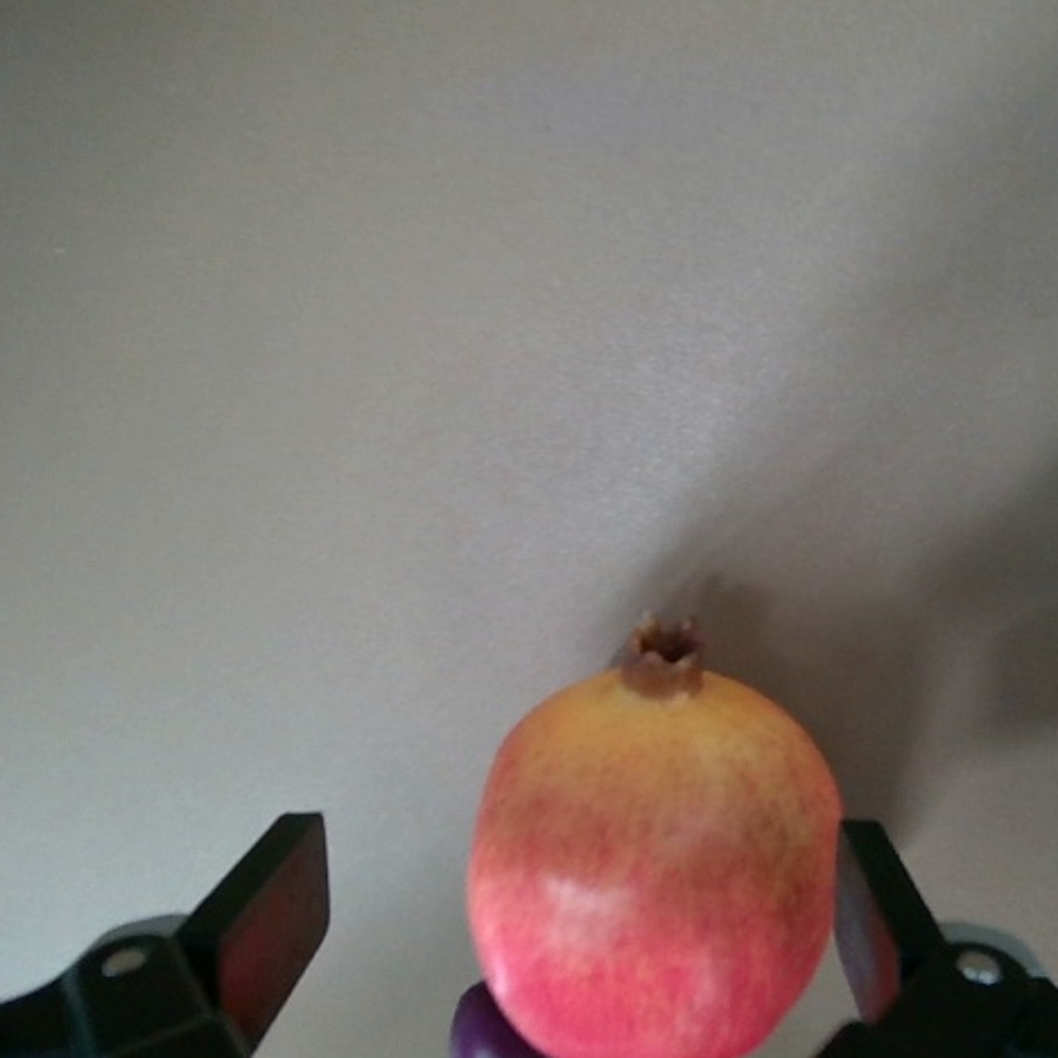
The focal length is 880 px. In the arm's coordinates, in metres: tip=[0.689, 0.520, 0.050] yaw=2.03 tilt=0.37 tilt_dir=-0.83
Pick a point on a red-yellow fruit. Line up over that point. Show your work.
Red-yellow fruit: at (656, 869)
Going straight down, the gripper lands at: (588, 839)
Offset right in the picture ≈ 0.018 m
Offset up in the picture ≈ 0.005 m, ignoring height (the point only appears below the landing spot because of the viewpoint)
Picture right, in the arm's axes = (cos(yaw), sin(yaw)) = (cos(2.03), sin(2.03)) = (-0.443, 0.896)
Picture up, in the arm's axes = (-sin(yaw), cos(yaw)) = (-0.896, -0.443)
Move = offset right × picture right + offset up × picture up = 0.018 × (-0.443, 0.896) + 0.005 × (-0.896, -0.443) = (-0.012, 0.014) m
Goal = tip + move = (0.689, 0.520) + (-0.012, 0.014) = (0.677, 0.534) m
Distance to move = √((-0.012)² + 0.014²) = 0.018 m
Lined up before moving (within 0.02 m)? 0.018 < 0.02, so yes
